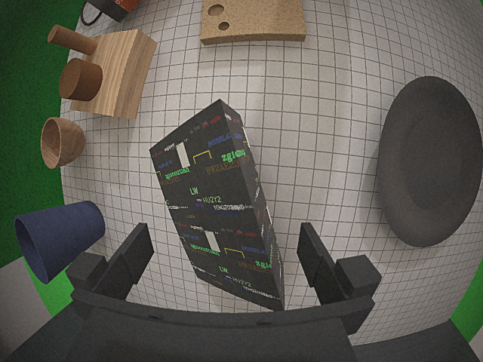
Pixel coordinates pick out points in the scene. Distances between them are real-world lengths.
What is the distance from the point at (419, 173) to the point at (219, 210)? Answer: approximately 7 inches
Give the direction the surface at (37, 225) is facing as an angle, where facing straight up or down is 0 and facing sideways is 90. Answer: approximately 84 deg
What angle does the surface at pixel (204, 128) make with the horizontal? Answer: approximately 35 deg
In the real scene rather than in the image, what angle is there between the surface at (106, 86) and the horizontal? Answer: approximately 0 deg
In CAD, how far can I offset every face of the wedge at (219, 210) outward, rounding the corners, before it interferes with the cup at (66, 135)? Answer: approximately 4 inches
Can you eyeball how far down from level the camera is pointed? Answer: approximately 76 deg
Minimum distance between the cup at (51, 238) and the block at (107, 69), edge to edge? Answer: approximately 4 inches
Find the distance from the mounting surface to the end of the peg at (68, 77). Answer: approximately 1 inch
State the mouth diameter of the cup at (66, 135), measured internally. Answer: approximately 2 inches
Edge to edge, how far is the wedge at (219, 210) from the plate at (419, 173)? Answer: approximately 4 inches
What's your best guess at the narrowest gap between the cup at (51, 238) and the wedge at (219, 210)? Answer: approximately 4 inches
